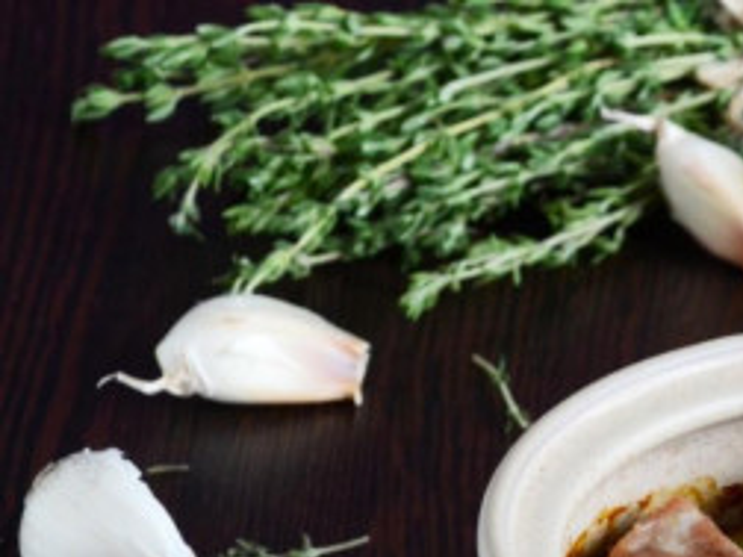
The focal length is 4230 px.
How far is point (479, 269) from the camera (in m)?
0.914
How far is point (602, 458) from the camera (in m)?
0.673
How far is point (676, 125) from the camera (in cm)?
94.5
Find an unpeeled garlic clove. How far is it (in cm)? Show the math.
Position in the image: (255, 355)
Opposite edges: (107, 375), (367, 355)
Size in the image = sqrt((367 - 107)^2 + (375 - 355)^2) = 261 px
Physical size ≈ 5.4 cm
Distance = focal length * physical size / size in the image = 4230 * 5.4 / 261 = 87.5 cm
